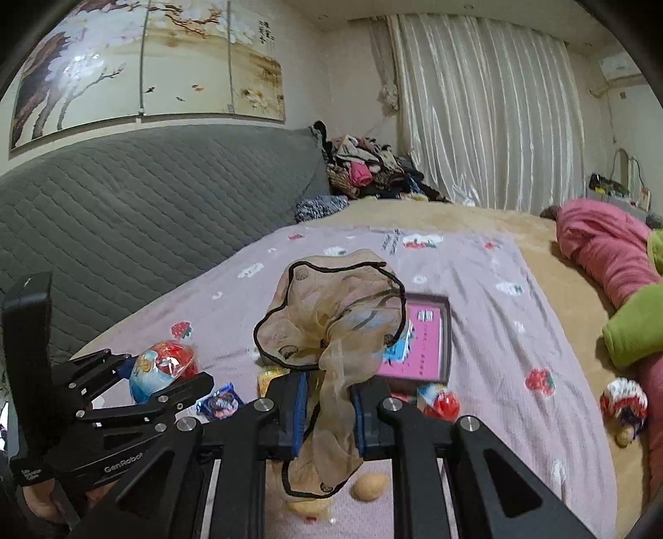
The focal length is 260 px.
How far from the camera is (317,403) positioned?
95mm

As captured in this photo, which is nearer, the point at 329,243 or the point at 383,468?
the point at 383,468

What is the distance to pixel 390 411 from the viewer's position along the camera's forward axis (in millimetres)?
72

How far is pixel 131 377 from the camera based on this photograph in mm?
141

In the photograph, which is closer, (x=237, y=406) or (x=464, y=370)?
(x=237, y=406)

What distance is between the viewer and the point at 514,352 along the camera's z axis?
0.344 m

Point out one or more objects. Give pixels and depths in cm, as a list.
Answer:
- sheer scarf (332, 324): 9.6 cm

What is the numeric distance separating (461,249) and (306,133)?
4.995 feet

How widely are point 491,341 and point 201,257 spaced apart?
3.016ft

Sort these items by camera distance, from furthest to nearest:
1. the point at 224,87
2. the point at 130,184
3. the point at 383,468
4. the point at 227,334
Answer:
the point at 224,87, the point at 130,184, the point at 227,334, the point at 383,468

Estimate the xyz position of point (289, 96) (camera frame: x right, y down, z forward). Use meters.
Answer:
(-0.321, -1.571, 1.613)

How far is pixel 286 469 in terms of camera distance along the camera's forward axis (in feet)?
0.278

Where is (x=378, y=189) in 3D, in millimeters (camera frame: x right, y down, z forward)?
(381, -774, 1830)

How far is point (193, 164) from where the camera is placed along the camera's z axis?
2.600ft

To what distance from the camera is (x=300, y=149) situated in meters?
1.486

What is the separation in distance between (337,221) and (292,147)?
63.9 cm

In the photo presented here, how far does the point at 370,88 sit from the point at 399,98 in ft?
1.188

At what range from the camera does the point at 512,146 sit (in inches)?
69.58
